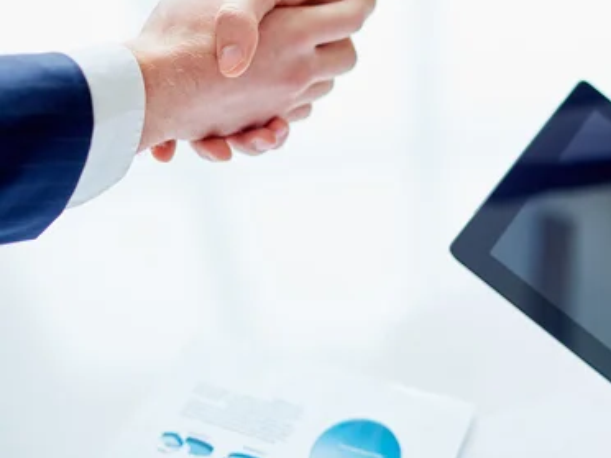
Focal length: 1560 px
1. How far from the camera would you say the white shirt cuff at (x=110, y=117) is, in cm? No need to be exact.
88cm
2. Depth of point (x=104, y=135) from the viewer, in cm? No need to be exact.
88cm
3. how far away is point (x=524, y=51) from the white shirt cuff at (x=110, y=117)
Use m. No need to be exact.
0.33m
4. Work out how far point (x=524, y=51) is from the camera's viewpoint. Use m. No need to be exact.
1.11m
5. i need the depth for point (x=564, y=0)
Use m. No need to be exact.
1.15m
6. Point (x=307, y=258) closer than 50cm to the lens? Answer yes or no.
no
